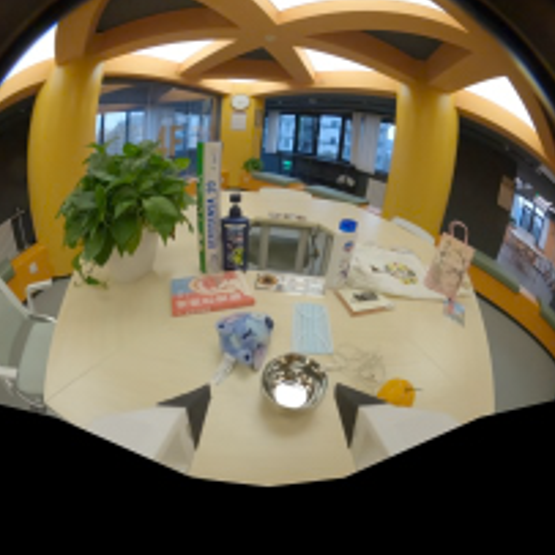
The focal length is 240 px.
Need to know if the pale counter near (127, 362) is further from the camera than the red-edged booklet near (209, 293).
no

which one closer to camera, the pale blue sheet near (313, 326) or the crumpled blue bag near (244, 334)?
the crumpled blue bag

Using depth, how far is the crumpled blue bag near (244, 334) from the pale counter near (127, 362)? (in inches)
10 in

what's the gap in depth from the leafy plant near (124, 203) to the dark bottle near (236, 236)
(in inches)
10 in

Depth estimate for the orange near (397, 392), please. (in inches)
13 in

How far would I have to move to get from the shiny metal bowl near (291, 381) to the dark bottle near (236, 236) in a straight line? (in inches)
16 in

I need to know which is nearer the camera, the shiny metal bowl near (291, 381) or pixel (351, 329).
the shiny metal bowl near (291, 381)

